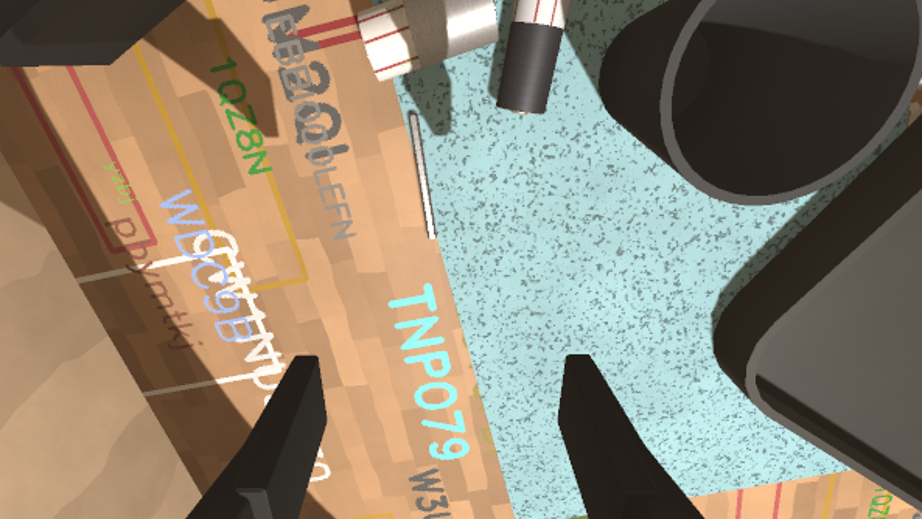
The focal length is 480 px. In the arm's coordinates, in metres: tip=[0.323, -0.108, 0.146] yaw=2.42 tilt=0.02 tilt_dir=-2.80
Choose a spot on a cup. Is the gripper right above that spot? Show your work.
Cup: pixel (775, 66)
Where the gripper would land: (437, 233)
Error right in the image ≈ 0.119 m
Error up in the image ≈ 0.074 m
Image right, in the arm's axes = (cos(yaw), sin(yaw)) = (cos(2.42), sin(2.42)) = (-0.751, 0.661)
Image up, in the arm's axes = (-sin(yaw), cos(yaw)) = (-0.661, -0.751)
Move = error right * image right + error up * image up = 0.119 * (-0.751, 0.661) + 0.074 * (-0.661, -0.751) = (-0.138, 0.023) m
Target = tip + move = (0.323, -0.108) + (-0.138, 0.023) = (0.185, -0.085) m
Length of the move = sqrt((-0.138)^2 + 0.023^2) = 0.140 m
Lined up (within 0.02 m)? 0.140 >= 0.02, so no
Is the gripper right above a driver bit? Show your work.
Driver bit: pixel (422, 174)
Where the gripper would land: (437, 233)
Error right in the image ≈ -0.007 m
Error up in the image ≈ 0.030 m
Image right, in the arm's axes = (cos(yaw), sin(yaw)) = (cos(2.42), sin(2.42)) = (-0.751, 0.661)
Image up, in the arm's axes = (-sin(yaw), cos(yaw)) = (-0.661, -0.751)
Move = error right * image right + error up * image up = -0.007 * (-0.751, 0.661) + 0.030 * (-0.661, -0.751) = (-0.015, -0.027) m
Target = tip + move = (0.323, -0.108) + (-0.015, -0.027) = (0.308, -0.135) m
Length of the move = sqrt((-0.015)^2 + (-0.027)^2) = 0.031 m
Lined up (within 0.02 m)? 0.031 >= 0.02, so no
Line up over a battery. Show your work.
Battery: pixel (429, 25)
Where the gripper would land: (437, 233)
Error right in the image ≈ -0.003 m
Error up in the image ≈ 0.089 m
Image right, in the arm's axes = (cos(yaw), sin(yaw)) = (cos(2.42), sin(2.42)) = (-0.751, 0.661)
Image up, in the arm's axes = (-sin(yaw), cos(yaw)) = (-0.661, -0.751)
Move = error right * image right + error up * image up = -0.003 * (-0.751, 0.661) + 0.089 * (-0.661, -0.751) = (-0.057, -0.069) m
Target = tip + move = (0.323, -0.108) + (-0.057, -0.069) = (0.266, -0.177) m
Length of the move = sqrt((-0.057)^2 + (-0.069)^2) = 0.089 m
Already lined up (within 0.02 m)? 0.089 >= 0.02, so no
